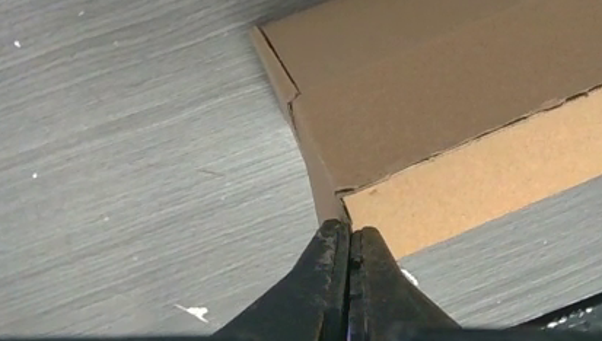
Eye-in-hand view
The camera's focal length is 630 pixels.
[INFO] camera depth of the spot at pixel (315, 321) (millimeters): 85
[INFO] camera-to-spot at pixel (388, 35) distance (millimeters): 228
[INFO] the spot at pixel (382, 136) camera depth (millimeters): 173
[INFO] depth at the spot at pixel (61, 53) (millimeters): 344
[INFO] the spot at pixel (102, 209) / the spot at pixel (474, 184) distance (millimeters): 262
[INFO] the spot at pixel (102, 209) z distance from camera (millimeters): 377
